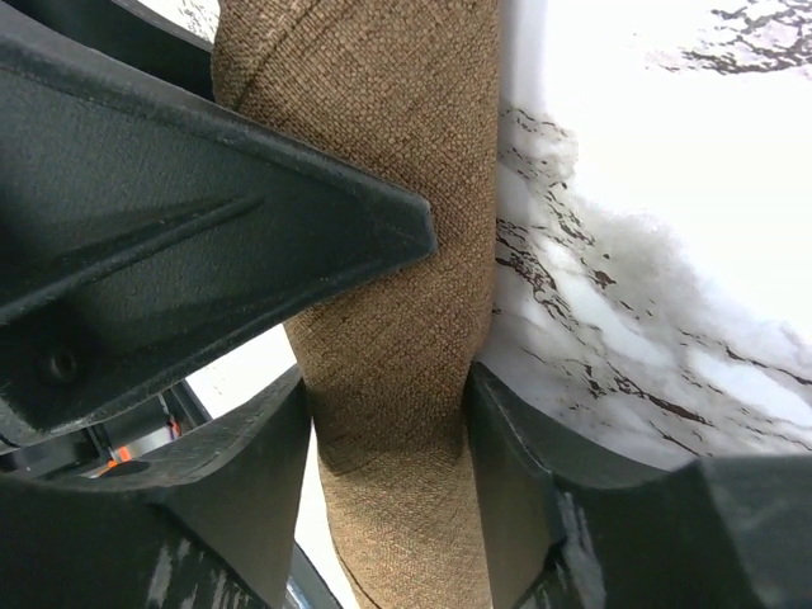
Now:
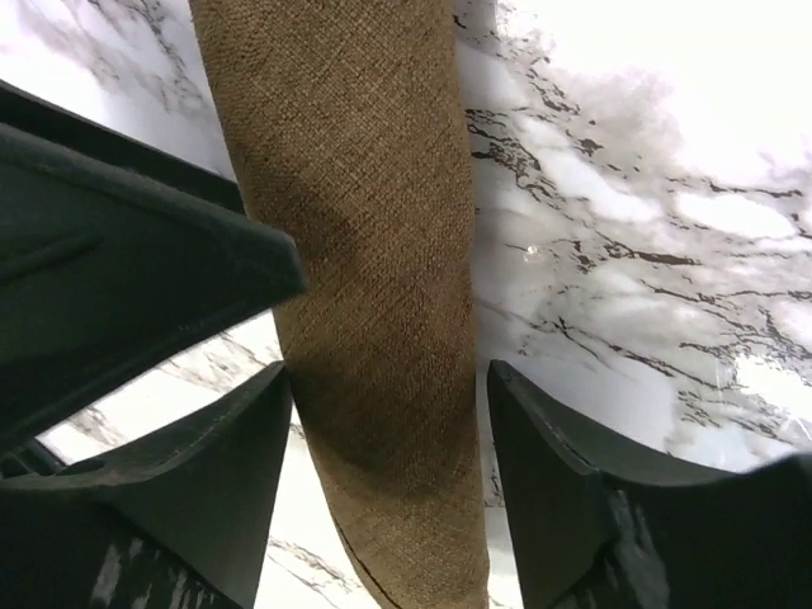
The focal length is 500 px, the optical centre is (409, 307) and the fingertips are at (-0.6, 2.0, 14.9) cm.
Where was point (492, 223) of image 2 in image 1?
[511, 326]
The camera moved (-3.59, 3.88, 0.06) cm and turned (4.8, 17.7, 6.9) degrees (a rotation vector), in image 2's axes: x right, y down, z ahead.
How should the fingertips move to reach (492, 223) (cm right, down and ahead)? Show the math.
Same point in image 1: (511, 326)
Lens distortion: small
Corrected for the turn = (511, 326) rotated by (-4.8, -17.7, -6.9) degrees = (359, 365)
Shift in y = 365 - 223 = 142 px
Pixels from centre = 365 - 307 = 58 px
Depth = (focal length · move down - pixels from centre · move ahead) / shift = (500 · 3.88 - 58 · 0.06) / 142 = (1940 - 3.48) / 142 = 1936.52 / 142 = 13.6 cm
Right of the camera = (x - centre x) · depth / focal length = (492 - 409) · 13.6 / 500 = 2.3 cm
Down from the camera = (y - centre y) · depth / focal length = (223 - 307) · 13.6 / 500 = -2.3 cm
Offset = (right, down, depth) - fingertips = (2.3, -2.3, 13.6) - (-0.6, 2.0, 14.9) = (2.9, -4.3, -1.3) cm
Between the fingers? no
